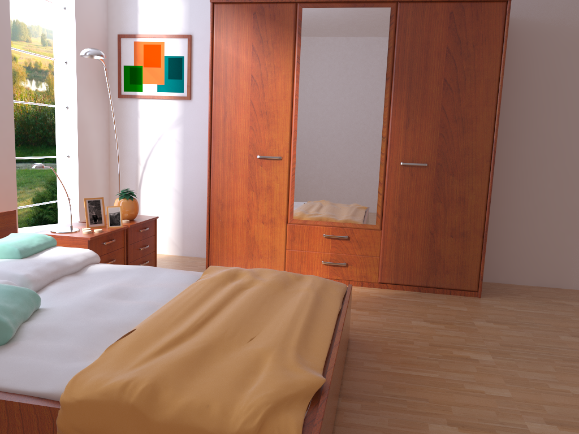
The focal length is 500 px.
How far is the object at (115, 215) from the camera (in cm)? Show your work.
Opposite edges: (114, 206), (114, 227)
Physical size: about 13.5 cm
Size in pixels = 227 - 206 = 21 px
Distance from the camera = focal length * physical size / size in pixels = 500 * 13.5 / 21 = 321.4 cm
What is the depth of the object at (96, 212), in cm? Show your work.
Opposite edges: (93, 197), (96, 227)
Physical size: about 18.8 cm
Size in pixels = sqrt((96 - 93)^2 + (227 - 197)^2) = 30 px
Distance from the camera = focal length * physical size / size in pixels = 500 * 18.8 / 30 = 313.3 cm
